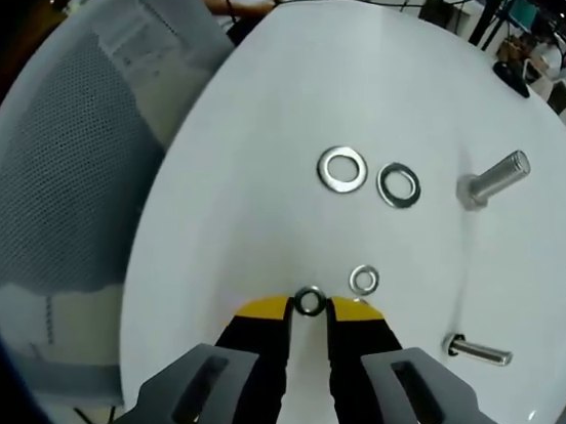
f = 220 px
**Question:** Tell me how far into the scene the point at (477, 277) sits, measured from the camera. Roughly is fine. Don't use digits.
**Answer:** Eleven centimetres.

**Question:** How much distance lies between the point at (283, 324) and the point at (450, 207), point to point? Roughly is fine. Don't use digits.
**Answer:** Fifteen centimetres.

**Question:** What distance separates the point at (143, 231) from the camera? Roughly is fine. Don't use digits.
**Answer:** Fourteen centimetres.

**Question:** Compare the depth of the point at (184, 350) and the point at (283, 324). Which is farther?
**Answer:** The point at (184, 350).

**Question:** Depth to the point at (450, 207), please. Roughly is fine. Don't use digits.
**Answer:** Thirteen centimetres.

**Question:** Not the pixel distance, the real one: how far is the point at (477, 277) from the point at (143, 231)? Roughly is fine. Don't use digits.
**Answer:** Twenty-six centimetres.

